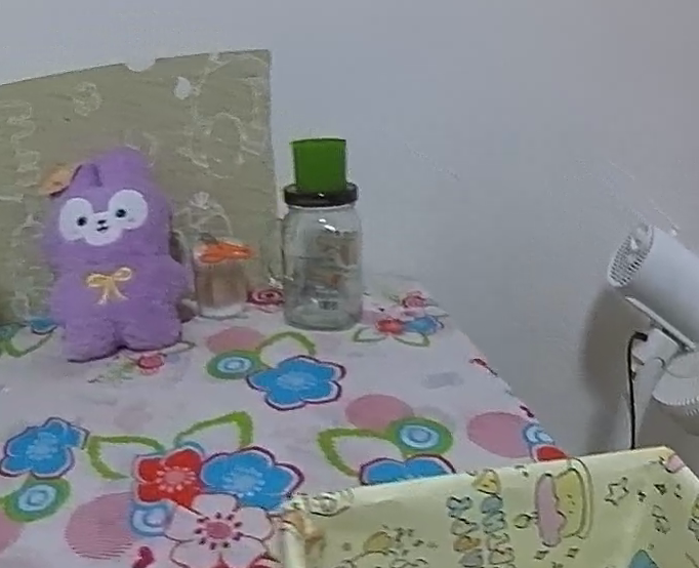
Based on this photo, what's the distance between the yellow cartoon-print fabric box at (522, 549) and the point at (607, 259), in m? About 0.668 m apart.
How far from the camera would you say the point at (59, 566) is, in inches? Looks like 12.7 in.
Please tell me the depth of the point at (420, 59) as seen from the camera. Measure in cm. I'd estimate 70.6 cm.
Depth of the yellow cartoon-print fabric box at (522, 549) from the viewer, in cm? Looks like 26.8 cm.
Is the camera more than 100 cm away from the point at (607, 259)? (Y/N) N.
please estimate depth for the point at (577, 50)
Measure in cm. About 74.0 cm from the camera.
